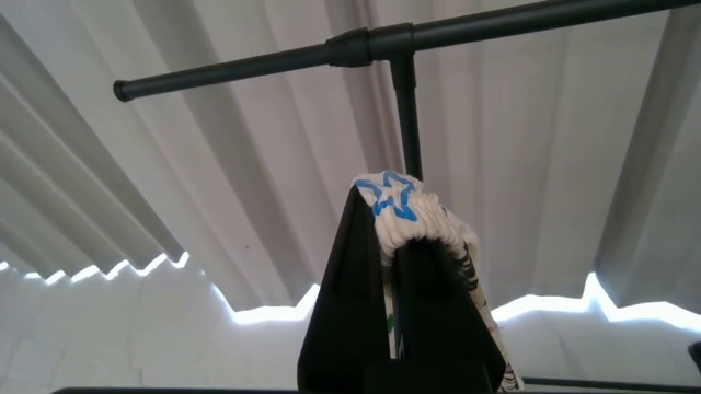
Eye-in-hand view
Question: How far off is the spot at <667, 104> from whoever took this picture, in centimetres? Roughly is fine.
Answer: Maybe 73 cm.

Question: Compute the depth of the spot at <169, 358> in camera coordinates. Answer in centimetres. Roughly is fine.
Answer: I'd estimate 142 cm.

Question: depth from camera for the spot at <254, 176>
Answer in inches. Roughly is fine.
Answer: Roughly 42 in from the viewpoint.

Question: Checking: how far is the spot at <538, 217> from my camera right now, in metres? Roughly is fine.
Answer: 0.98 m from the camera.

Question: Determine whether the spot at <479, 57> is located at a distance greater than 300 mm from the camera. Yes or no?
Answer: yes

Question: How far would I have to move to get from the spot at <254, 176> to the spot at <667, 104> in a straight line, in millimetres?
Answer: Estimated: 1007 mm.

